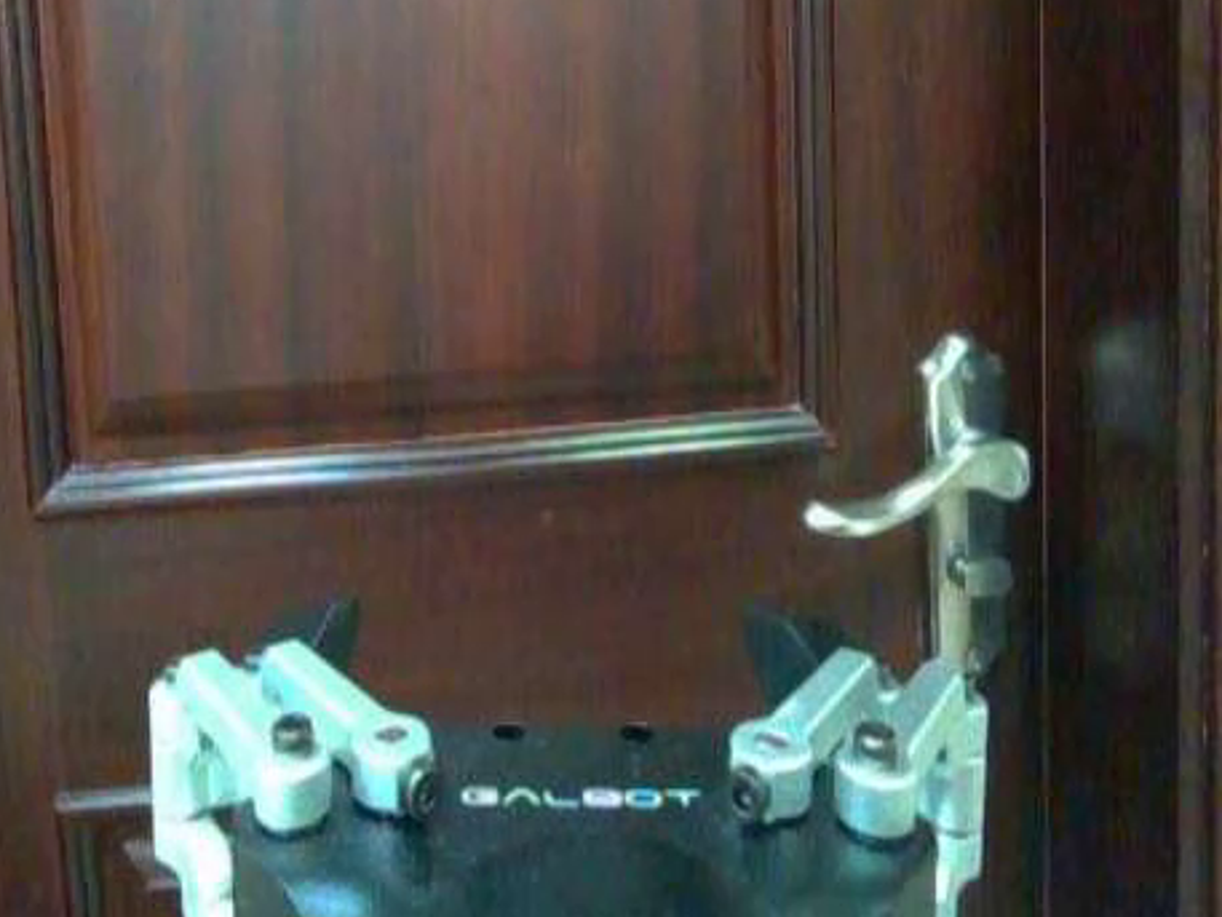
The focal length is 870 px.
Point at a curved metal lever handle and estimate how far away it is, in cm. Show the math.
Location: (993, 466)
Endpoints: (807, 515), (1027, 459)
Size in pixels = √((1027 − 807)² + (515 − 459)²) = 227 px
Physical size ≈ 11.2 cm
Depth = focal length × physical size ÷ size in pixels = 870 × 11.2 ÷ 227 = 42.9 cm
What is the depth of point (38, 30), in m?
0.460
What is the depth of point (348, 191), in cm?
46.8
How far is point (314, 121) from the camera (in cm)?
46.6
